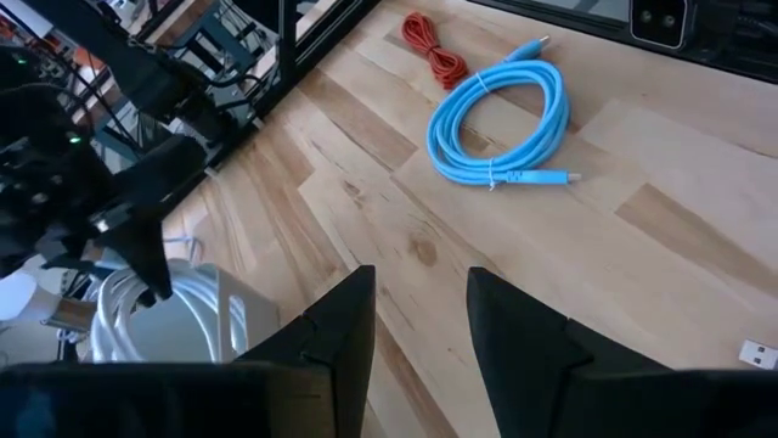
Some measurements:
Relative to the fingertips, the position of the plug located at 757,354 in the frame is lower.
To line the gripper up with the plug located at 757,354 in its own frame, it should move 178 mm to the right and 77 mm down.
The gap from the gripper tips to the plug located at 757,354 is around 206 mm.
